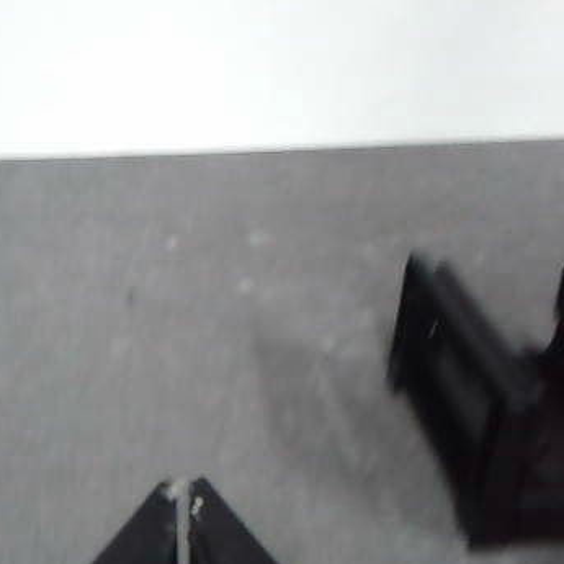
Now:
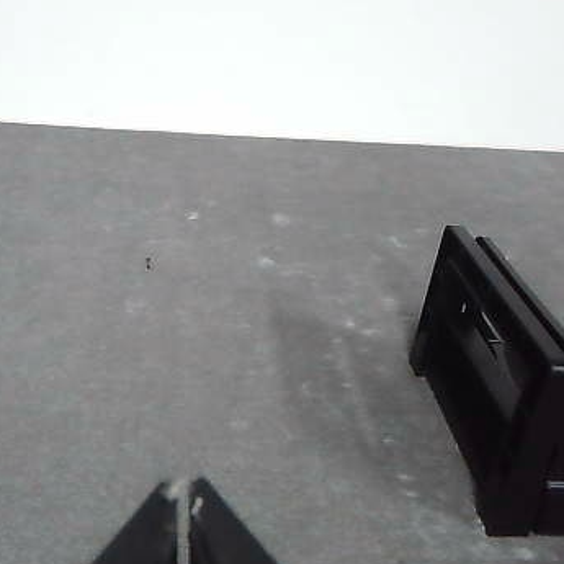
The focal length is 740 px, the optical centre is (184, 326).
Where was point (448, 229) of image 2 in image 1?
[412, 256]
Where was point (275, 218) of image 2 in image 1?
[252, 238]
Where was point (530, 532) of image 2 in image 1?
[508, 544]
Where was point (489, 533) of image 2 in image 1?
[469, 548]
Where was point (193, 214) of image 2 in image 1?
[172, 242]
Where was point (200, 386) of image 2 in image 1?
[187, 422]
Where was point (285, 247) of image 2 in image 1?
[263, 269]
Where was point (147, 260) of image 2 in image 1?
[130, 294]
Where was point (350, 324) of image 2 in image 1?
[329, 344]
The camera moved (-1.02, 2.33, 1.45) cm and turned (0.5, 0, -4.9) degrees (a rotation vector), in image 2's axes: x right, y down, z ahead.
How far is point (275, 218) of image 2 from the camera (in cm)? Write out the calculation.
Same point in image 1: (252, 238)
Lens distortion: small
With the camera's turn undone = (252, 238) rotated by (-0.5, 0, 4.9) degrees = (259, 251)
Disparity in y = 251 − 218 = 33 px
Pixels from centre = 251 − 326 = -75 px
Depth = (focal length × move down − pixels from centre × move ahead) / disparity = (740 × 2.33 − (-75) × 1.45) / 33 = (1724.2 − (-108.75)) / 33 = 1832.95 / 33 = 55.5 cm
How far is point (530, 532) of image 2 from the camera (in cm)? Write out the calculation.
Same point in image 1: (508, 544)
Lens distortion: small
With the camera's turn undone = (508, 544) rotated by (-0.5, 0, 4.9) degrees = (489, 578)
Disparity in y = 578 − 532 = 46 px
Pixels from centre = 578 − 326 = 252 px
Depth = (focal length × move down − pixels from centre × move ahead) / disparity = (740 × 2.33 − 252 × 1.45) / 46 = (1724.2 − 365.4) / 46 = 1358.8 / 46 = 29.5 cm
